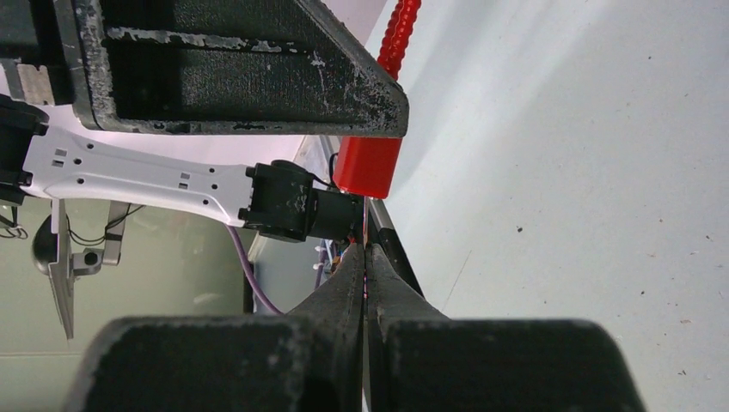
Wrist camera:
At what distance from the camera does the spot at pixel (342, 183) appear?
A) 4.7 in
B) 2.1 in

A

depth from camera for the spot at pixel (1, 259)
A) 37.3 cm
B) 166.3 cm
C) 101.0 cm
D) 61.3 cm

C

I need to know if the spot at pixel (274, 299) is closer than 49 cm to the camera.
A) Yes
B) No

B

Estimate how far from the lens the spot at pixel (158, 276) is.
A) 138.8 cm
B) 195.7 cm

B

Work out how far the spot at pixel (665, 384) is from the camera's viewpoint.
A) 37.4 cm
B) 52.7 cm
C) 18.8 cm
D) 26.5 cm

C

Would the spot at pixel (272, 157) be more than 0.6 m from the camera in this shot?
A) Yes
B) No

A

